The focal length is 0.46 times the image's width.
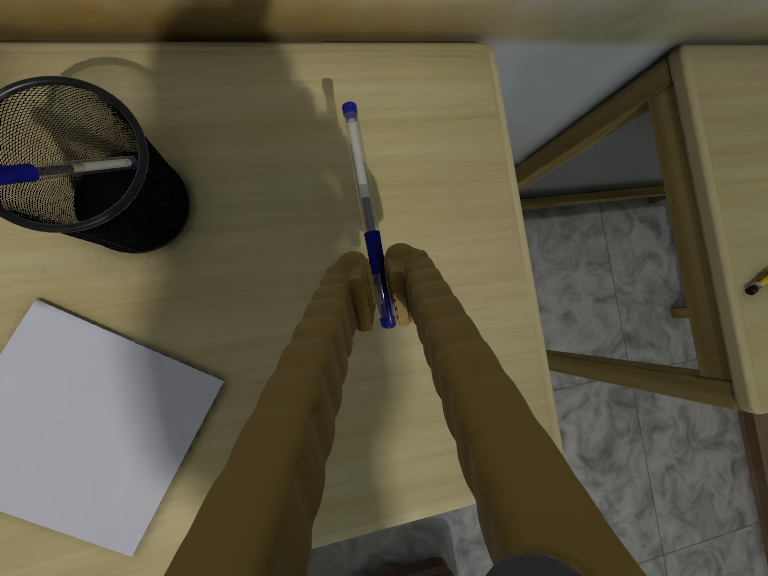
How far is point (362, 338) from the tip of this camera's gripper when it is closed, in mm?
112

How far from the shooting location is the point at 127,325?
297 millimetres

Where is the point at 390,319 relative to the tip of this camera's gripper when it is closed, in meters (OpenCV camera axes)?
(0.006, 0.024, -0.002)

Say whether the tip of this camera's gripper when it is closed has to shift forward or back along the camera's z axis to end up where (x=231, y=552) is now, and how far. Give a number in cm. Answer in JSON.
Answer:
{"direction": "back", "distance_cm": 16.6}

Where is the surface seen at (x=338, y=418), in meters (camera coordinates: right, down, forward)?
(-0.040, 0.114, 0.323)

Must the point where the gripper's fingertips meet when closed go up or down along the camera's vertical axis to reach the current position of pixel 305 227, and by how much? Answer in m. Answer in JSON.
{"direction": "up", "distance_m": 0.050}

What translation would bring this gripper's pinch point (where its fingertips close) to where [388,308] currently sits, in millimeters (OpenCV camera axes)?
(5, 17, -1)

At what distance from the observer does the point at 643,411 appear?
1246 millimetres

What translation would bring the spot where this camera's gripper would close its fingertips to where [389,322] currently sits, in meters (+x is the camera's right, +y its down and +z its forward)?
(0.006, 0.026, -0.002)

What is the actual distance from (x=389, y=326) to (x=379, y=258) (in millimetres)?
44

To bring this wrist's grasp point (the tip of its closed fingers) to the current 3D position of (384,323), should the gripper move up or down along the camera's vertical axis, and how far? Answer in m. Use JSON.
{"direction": "down", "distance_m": 0.027}

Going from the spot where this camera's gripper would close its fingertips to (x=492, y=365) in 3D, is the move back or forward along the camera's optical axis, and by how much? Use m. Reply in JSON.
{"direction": "back", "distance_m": 0.125}

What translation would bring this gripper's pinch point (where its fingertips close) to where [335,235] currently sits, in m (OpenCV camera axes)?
(-0.042, -0.043, 0.102)

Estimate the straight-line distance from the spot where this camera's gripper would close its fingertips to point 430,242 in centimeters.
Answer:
13.4

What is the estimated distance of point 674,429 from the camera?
49.77 inches

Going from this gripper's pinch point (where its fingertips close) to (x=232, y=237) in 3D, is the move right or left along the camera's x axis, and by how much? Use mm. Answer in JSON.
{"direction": "left", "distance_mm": 128}

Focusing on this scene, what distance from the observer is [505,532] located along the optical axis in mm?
65

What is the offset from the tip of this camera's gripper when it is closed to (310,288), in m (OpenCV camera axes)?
(-0.063, 0.005, 0.094)
